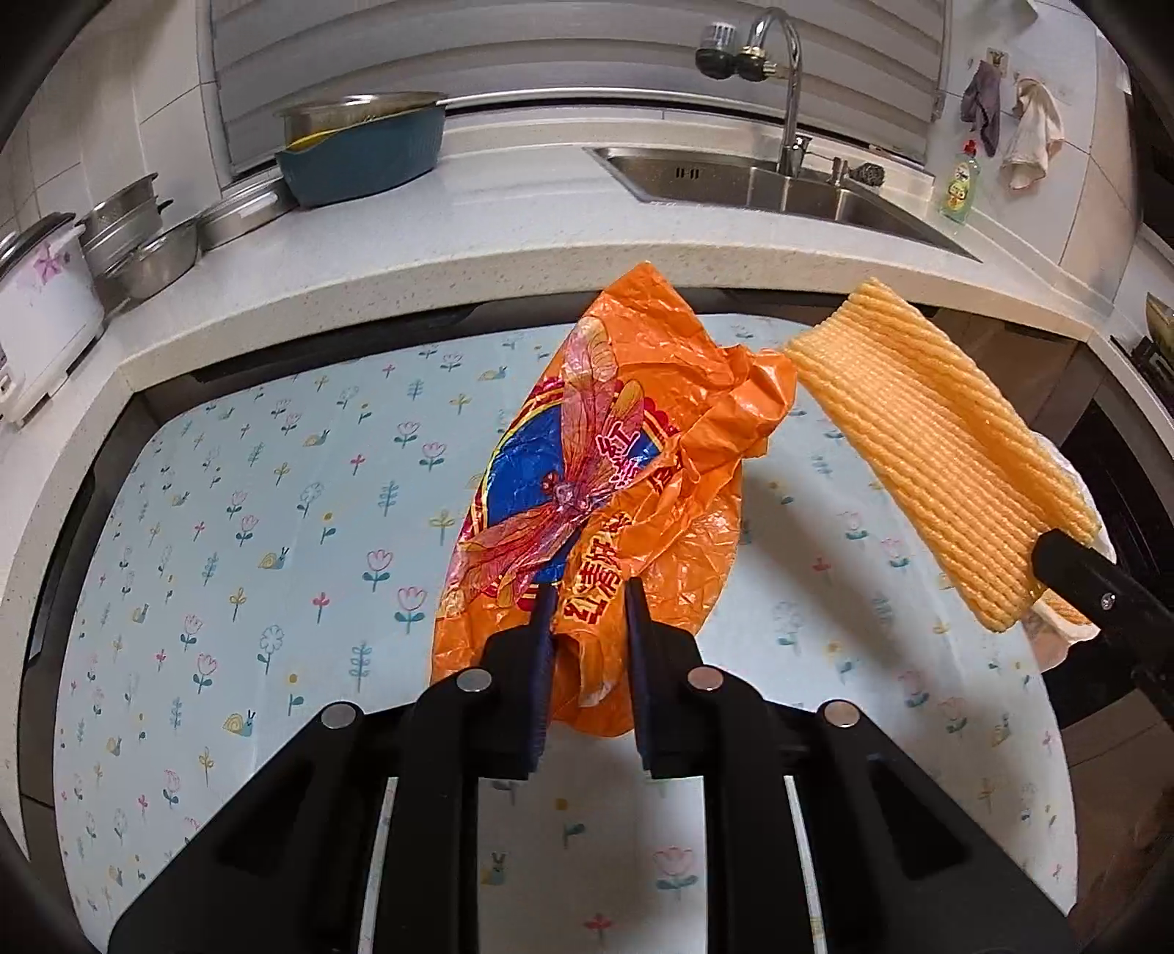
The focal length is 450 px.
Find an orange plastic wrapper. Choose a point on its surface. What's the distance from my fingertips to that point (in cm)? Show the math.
Where the fingertips would meet: at (587, 594), depth ≈ 13.1 cm
Orange plastic wrapper: at (613, 478), depth ≈ 12.6 cm
Ahead = object depth - fingertip depth = 12.6 - 13.1 = -0.5 cm
Right of the fingertips ≈ 0.7 cm
Down from the fingertips ≈ -3.4 cm
Straight-line distance = sqrt(ahead^2 + right^2 + down^2) = sqrt((-0.5)^2 + 0.7^2 + (-3.4)^2) = 3.5 cm
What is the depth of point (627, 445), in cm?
13.0
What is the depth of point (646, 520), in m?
0.12
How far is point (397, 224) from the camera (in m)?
0.37
